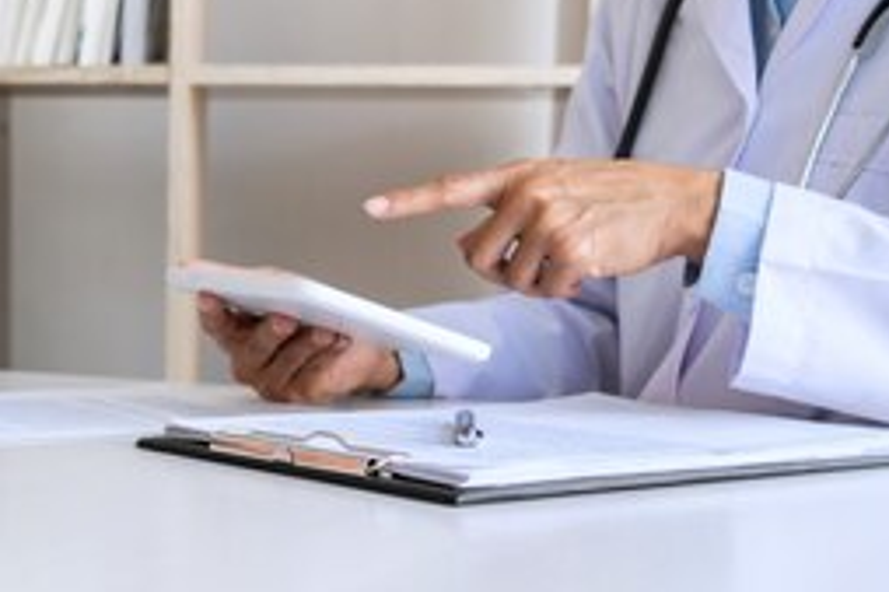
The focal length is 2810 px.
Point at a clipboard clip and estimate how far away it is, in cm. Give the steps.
Pixel: (306, 450)
Edge pixels: (208, 439), (404, 457)
Apparent size = sqrt((404 - 208)^2 + (457 - 439)^2) = 197 px
Actual size: about 8.5 cm
Distance = focal length * actual size / apparent size = 2810 * 8.5 / 197 = 121.2 cm
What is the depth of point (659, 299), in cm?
160.4
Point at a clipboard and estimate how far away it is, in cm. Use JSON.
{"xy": [407, 485], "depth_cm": 116.9}
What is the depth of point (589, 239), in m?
1.322
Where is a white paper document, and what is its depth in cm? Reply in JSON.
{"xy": [29, 415], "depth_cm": 139.5}
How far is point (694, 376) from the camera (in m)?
1.538
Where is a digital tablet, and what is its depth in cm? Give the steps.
Pixel: (323, 306)
Edge pixels: (173, 267), (488, 352)
Apparent size = sqrt((488 - 173)^2 + (352 - 267)^2) = 326 px
Actual size: about 15.4 cm
Distance = focal length * actual size / apparent size = 2810 * 15.4 / 326 = 132.7 cm
